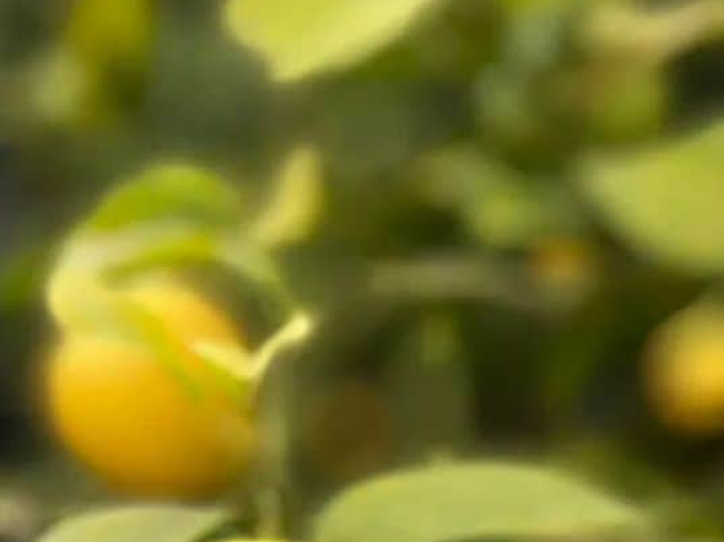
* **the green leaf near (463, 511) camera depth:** 54 cm.
